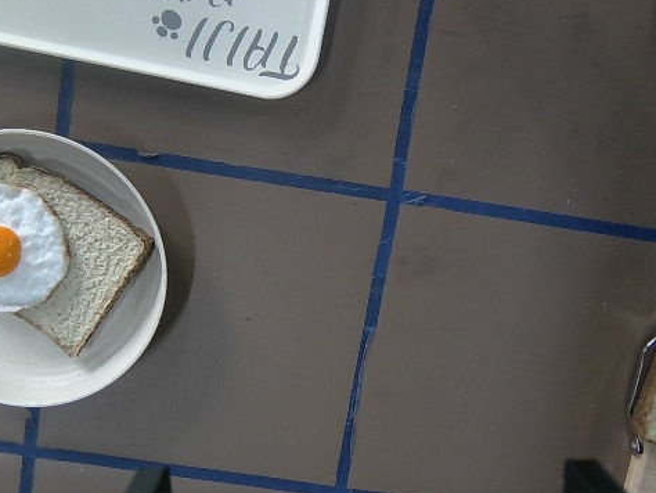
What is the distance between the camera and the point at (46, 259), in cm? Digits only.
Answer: 44.6
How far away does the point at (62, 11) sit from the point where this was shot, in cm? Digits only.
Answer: 44.5
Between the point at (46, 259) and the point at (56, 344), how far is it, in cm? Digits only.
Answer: 6.5
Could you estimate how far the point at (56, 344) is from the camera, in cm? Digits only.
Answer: 46.5
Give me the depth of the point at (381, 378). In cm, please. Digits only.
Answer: 49.7
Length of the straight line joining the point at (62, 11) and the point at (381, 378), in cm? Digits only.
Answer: 35.2
